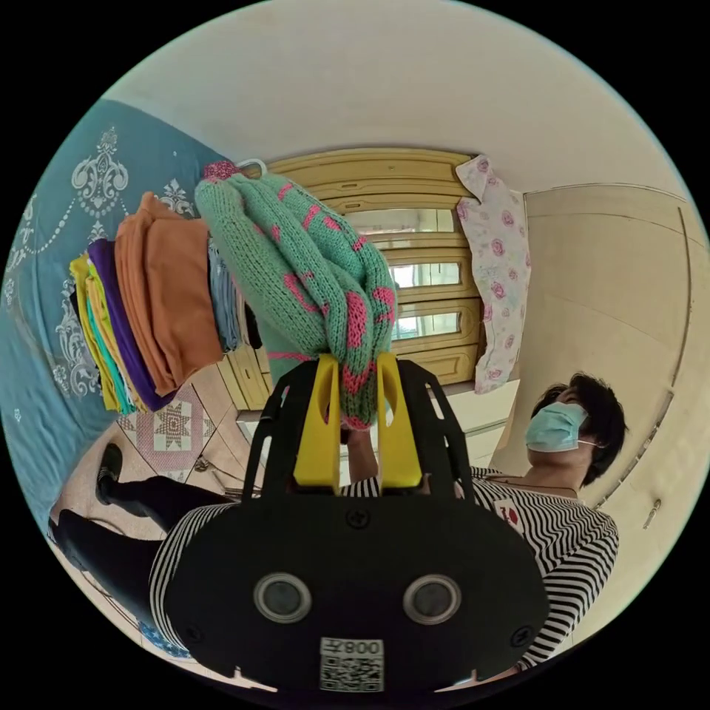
Measured from the camera, the closer of the spot at (x=243, y=334) and the spot at (x=475, y=447) is the spot at (x=243, y=334).
The spot at (x=423, y=215) sits 1.21 m from the camera.
The depth gap between the spot at (x=435, y=249) and the farther spot at (x=504, y=396) is 0.49 m.
Looking through the camera, the spot at (x=366, y=231) is about 1.24 m away.
